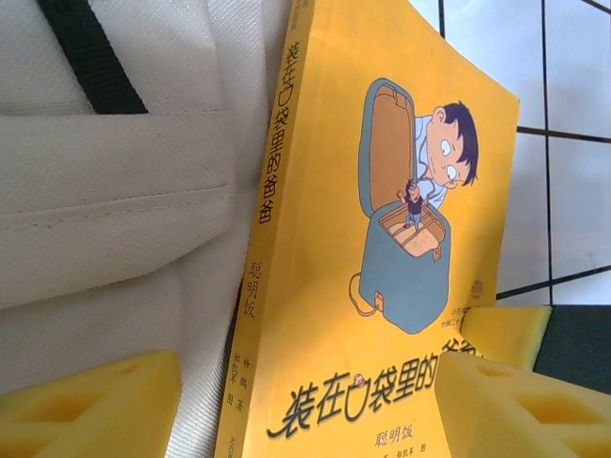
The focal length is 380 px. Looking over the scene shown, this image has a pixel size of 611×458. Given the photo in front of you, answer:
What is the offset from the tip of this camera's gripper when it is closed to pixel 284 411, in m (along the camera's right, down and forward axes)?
(-0.007, 0.020, 0.019)

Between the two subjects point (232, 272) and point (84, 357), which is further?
point (232, 272)

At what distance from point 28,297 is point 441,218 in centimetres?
14.8

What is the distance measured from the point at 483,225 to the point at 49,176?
182 millimetres

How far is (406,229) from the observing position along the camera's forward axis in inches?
5.90

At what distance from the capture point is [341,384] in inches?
5.06

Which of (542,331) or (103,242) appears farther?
(542,331)

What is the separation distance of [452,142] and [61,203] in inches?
6.04

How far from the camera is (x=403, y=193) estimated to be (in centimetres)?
14.8

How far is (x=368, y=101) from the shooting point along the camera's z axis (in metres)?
0.133

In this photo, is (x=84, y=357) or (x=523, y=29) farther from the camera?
(x=523, y=29)

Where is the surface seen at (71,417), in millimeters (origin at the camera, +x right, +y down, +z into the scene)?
(-45, 36, 72)

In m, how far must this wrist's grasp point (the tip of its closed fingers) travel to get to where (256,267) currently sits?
0.034

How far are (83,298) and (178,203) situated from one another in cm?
3.2

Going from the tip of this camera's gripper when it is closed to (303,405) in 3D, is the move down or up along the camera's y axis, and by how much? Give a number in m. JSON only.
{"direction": "down", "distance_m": 0.021}

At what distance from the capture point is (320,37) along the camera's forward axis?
0.389 feet

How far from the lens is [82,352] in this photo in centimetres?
9.1

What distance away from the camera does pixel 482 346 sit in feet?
0.551

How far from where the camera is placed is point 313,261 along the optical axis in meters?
0.118

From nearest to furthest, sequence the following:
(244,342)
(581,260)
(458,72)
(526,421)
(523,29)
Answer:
1. (526,421)
2. (244,342)
3. (458,72)
4. (523,29)
5. (581,260)

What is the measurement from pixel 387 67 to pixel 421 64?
0.024 metres

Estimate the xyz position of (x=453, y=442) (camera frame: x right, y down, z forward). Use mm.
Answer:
(34, 48, 86)

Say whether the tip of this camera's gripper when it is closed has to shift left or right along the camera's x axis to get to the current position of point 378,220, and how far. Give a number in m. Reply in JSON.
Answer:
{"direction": "right", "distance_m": 0.026}

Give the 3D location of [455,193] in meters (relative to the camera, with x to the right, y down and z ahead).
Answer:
(0.070, -0.017, 0.172)

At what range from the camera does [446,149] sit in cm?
16.7

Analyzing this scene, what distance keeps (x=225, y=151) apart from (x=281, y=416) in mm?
79

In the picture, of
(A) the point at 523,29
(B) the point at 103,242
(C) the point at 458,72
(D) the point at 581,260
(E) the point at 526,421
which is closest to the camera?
(E) the point at 526,421
